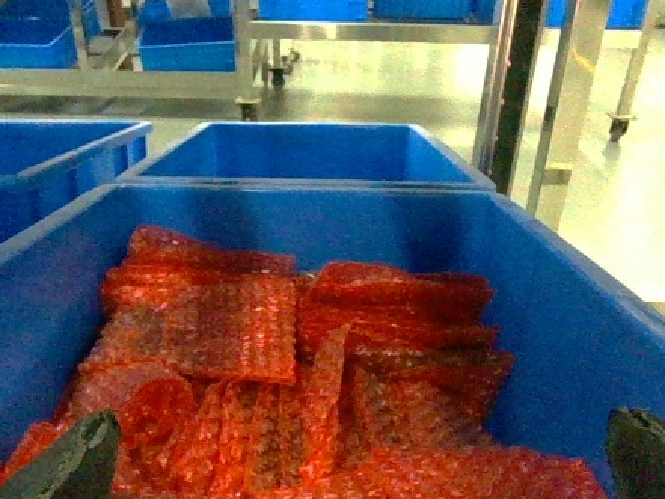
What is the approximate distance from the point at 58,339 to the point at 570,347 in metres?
0.319

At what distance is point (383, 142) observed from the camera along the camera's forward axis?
0.986 m

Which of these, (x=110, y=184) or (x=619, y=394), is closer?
(x=619, y=394)

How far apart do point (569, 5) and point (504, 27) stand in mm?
79

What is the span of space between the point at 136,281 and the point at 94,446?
1.310 ft

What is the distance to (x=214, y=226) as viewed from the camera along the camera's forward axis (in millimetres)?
540

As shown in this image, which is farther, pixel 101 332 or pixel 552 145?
pixel 552 145

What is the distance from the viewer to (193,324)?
41.8 centimetres

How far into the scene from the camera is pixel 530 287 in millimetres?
418

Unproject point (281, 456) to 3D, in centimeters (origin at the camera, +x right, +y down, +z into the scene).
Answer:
(-2.7, 10.9, 31.2)

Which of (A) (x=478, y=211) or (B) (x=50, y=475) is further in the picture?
(A) (x=478, y=211)

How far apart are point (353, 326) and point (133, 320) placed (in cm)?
15.7

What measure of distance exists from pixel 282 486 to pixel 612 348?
0.575 ft

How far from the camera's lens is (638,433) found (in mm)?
94

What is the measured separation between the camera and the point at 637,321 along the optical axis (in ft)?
0.935

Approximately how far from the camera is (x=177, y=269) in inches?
19.03

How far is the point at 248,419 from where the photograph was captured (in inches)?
13.34

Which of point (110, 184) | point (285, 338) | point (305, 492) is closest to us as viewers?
point (305, 492)

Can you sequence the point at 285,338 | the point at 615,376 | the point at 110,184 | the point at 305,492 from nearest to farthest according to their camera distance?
the point at 305,492
the point at 615,376
the point at 285,338
the point at 110,184

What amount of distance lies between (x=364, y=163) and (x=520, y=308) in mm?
598

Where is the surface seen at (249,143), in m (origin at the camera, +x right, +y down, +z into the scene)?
(-0.132, -0.167, 0.976)

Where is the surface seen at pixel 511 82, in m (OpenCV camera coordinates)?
(0.225, -0.209, 0.790)

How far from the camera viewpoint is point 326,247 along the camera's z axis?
21.78 inches
